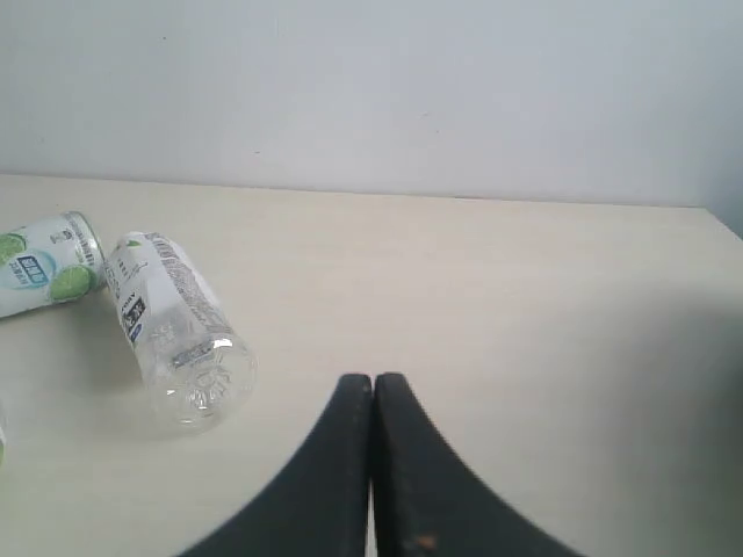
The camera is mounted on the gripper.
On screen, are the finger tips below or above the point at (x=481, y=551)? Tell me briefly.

The finger tips appear above the point at (x=481, y=551) in the picture.

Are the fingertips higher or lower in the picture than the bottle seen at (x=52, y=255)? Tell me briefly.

The fingertips are lower in the picture.

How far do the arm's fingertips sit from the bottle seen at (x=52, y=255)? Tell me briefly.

That's about 41.5 centimetres.

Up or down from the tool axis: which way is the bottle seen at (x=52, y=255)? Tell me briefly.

Go down.

